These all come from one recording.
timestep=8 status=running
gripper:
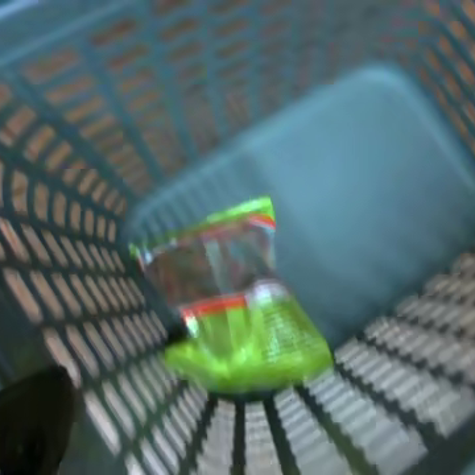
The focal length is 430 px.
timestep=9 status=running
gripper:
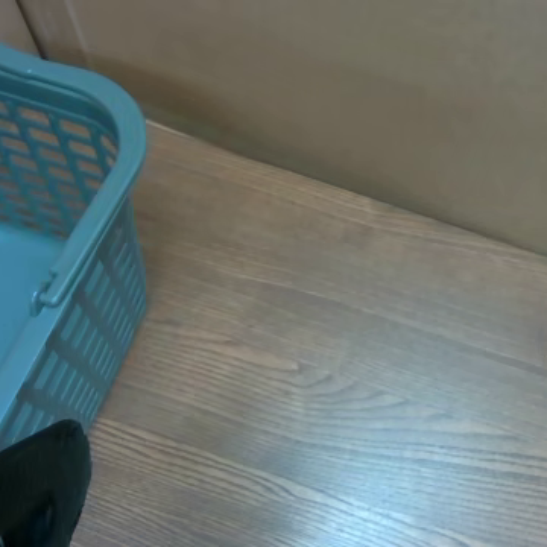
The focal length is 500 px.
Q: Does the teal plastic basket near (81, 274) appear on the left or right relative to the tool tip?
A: Left.
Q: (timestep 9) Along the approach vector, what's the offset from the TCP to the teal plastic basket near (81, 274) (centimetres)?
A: 20.3 centimetres.
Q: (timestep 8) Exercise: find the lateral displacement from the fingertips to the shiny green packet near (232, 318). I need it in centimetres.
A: Left 5.0 centimetres.
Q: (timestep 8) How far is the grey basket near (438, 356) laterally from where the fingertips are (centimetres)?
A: Right 9.2 centimetres.
